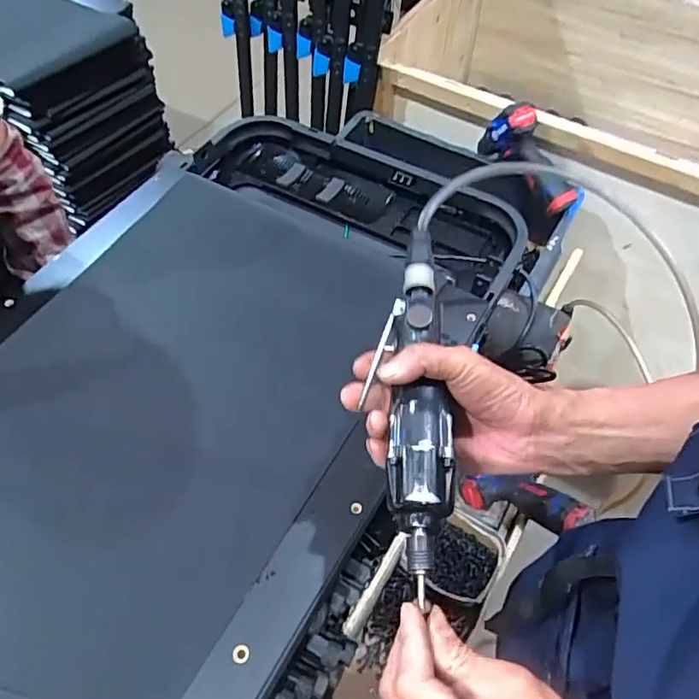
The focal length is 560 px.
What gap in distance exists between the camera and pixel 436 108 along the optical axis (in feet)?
3.767

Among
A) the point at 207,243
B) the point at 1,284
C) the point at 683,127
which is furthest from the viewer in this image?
the point at 683,127

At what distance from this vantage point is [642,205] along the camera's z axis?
102.5 cm

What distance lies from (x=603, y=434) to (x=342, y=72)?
3.281 feet

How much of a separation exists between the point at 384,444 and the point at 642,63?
1540 mm

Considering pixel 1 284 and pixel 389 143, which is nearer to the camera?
pixel 1 284

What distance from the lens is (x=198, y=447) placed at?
1.871ft

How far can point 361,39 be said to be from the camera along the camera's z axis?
44.50 inches

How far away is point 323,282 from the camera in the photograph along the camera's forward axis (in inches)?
27.41

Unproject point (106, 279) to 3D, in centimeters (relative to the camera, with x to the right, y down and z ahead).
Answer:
(-27.9, -8.1, 64.6)

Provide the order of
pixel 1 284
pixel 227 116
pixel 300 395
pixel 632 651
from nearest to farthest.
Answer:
pixel 632 651
pixel 300 395
pixel 1 284
pixel 227 116

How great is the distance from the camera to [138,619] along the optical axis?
0.488 m

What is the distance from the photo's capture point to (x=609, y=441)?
0.392 metres

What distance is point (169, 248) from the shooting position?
2.200ft

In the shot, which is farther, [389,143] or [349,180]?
[389,143]

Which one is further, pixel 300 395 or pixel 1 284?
pixel 1 284

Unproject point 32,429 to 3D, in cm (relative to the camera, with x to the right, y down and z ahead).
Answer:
(-30.6, 7.7, 54.4)

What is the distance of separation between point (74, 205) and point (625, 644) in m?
1.752

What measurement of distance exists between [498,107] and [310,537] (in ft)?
2.995

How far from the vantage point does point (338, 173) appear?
86.6 cm

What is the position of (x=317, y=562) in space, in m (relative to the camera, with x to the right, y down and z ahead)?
(-0.028, 0.189, 0.499)

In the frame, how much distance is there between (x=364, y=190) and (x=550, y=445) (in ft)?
1.853

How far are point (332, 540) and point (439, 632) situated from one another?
18.6cm
